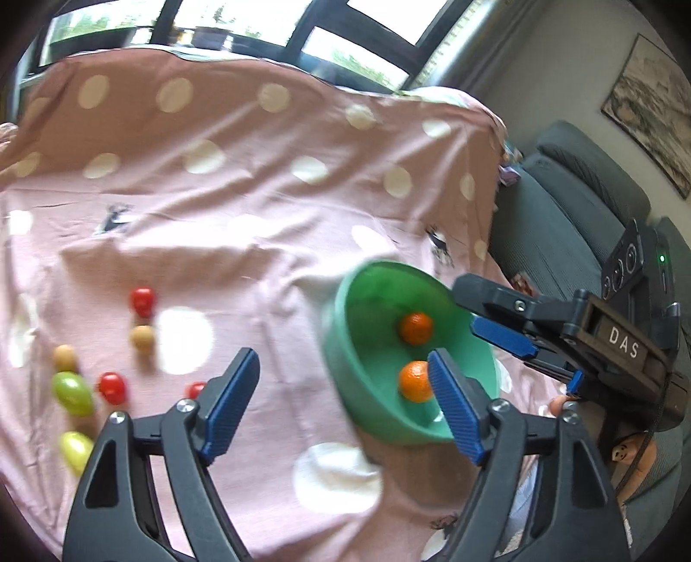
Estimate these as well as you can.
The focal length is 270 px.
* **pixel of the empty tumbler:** Not in the image.
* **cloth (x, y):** (259, 173)
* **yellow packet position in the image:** Not visible.
